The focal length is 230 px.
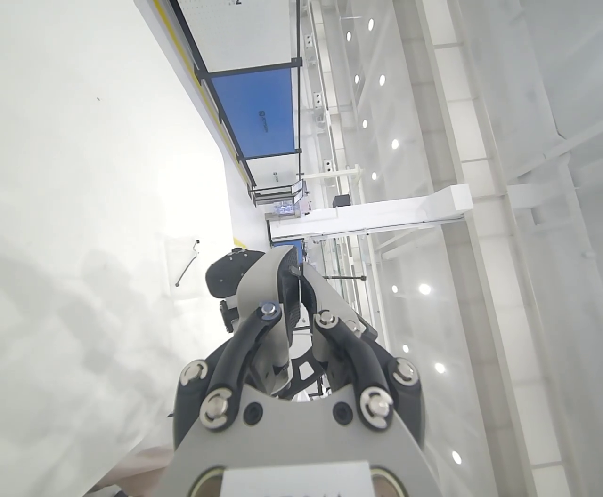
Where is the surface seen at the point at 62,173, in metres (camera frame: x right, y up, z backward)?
(-0.204, 0.077, -0.178)

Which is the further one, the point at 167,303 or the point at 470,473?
the point at 470,473

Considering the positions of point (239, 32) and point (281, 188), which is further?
point (281, 188)

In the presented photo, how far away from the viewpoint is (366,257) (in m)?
5.424

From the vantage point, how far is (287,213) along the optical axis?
4.445 meters

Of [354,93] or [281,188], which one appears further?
[354,93]

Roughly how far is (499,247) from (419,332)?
7.360ft

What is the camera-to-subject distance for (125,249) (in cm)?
23.8

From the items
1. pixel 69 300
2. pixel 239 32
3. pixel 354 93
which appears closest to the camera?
pixel 69 300

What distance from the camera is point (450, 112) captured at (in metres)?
2.730

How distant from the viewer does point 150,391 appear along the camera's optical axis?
0.246 m

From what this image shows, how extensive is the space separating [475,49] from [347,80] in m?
3.174

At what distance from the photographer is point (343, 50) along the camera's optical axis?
4914 mm

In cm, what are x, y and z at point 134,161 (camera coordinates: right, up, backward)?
(-21.1, 12.9, -27.0)

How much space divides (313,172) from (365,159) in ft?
4.104

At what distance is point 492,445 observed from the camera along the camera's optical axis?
287.7cm

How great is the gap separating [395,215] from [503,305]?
185.8cm

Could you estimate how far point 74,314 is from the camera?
0.174 m

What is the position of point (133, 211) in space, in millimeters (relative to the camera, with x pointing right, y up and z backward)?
(-202, 61, -258)

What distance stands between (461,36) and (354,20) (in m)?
2.889

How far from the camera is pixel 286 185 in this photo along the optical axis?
155.47 inches

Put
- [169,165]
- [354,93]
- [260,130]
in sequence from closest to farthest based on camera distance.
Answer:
1. [169,165]
2. [260,130]
3. [354,93]

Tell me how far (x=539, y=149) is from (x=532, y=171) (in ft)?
0.895
